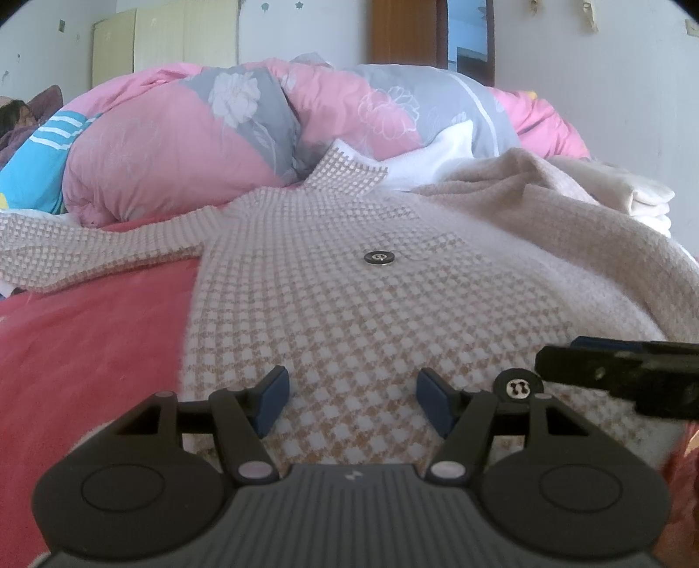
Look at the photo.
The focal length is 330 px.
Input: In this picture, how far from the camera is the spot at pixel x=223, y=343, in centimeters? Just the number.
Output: 19
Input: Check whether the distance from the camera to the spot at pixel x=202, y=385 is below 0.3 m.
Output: yes
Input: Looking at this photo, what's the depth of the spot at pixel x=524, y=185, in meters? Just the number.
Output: 0.37
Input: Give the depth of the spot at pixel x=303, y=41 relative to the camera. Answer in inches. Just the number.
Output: 78
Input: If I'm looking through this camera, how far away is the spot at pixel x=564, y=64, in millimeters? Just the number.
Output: 1130
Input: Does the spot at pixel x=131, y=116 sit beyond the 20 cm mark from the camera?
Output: yes
